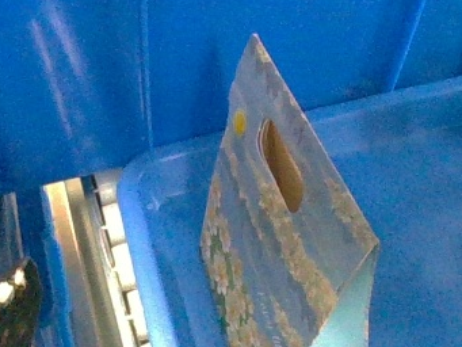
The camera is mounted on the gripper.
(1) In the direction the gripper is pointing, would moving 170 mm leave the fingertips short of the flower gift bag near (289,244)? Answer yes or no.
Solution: no
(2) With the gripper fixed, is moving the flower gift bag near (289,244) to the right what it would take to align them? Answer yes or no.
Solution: no
